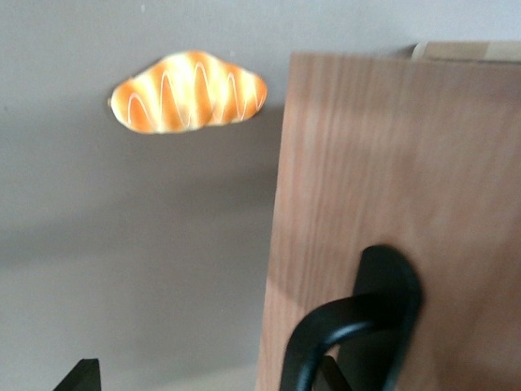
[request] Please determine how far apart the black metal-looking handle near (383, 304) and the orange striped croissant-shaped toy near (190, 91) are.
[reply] Approximately 228 mm.
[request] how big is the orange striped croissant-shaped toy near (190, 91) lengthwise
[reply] It's 130 mm long.
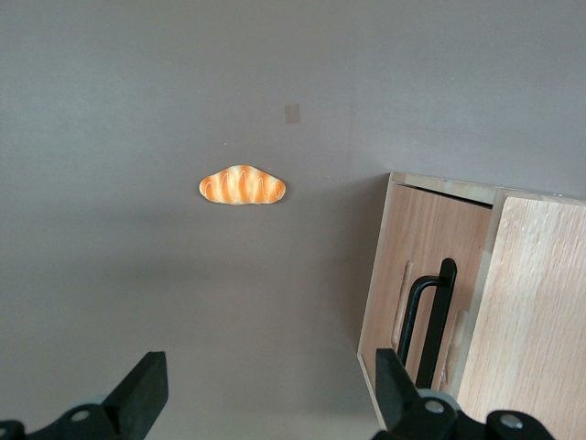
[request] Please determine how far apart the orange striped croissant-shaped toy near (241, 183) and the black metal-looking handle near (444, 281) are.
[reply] Approximately 334 mm.
